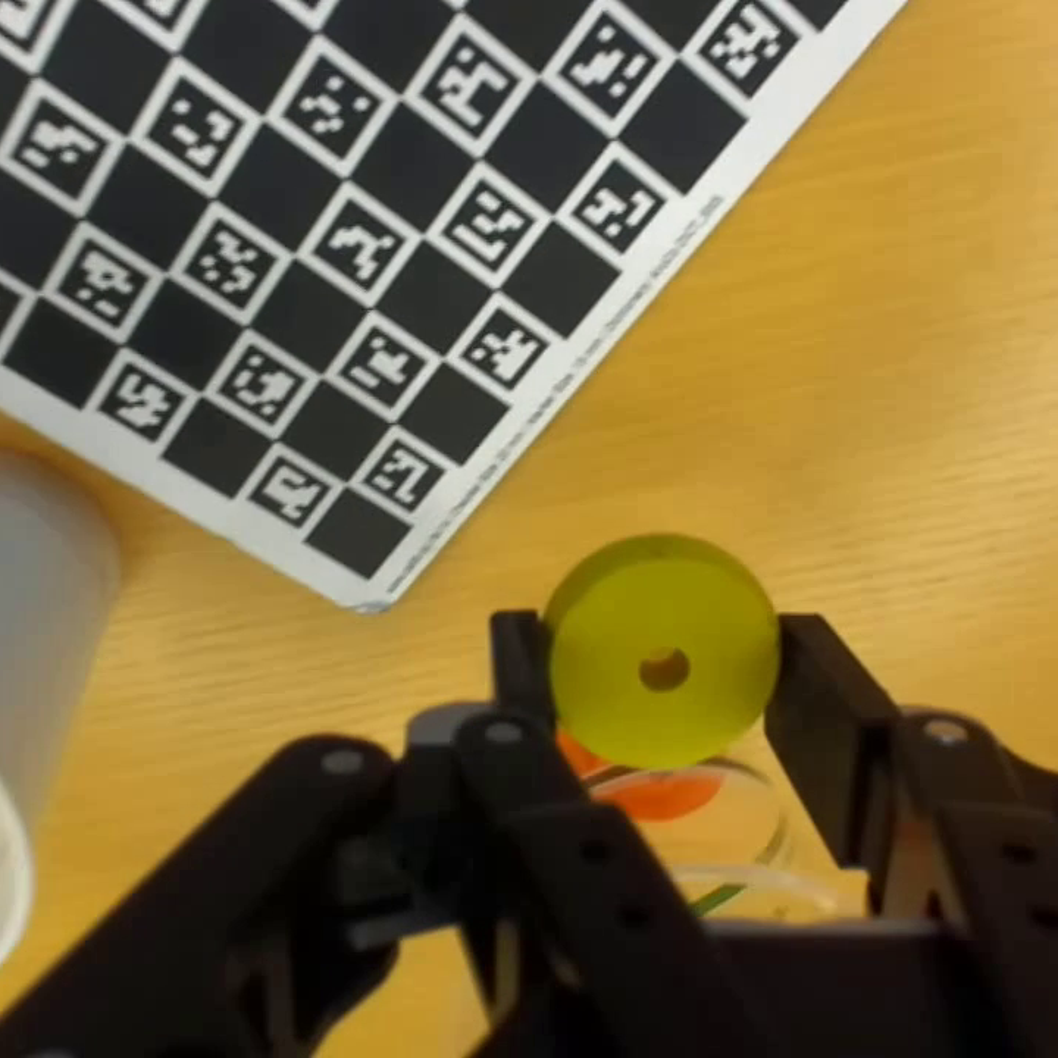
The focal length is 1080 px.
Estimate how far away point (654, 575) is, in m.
0.16
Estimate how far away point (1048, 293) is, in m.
0.25
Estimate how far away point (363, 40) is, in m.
0.21
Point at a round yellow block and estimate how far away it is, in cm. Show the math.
Location: (659, 648)
Edge pixels: (648, 533), (679, 768)
Size in pixels = sqrt((679 - 648)^2 + (768 - 533)^2) = 237 px
Actual size ≈ 3.7 cm
Distance from the camera = focal length * actual size / size in pixels = 1080 * 3.7 / 237 = 16.9 cm
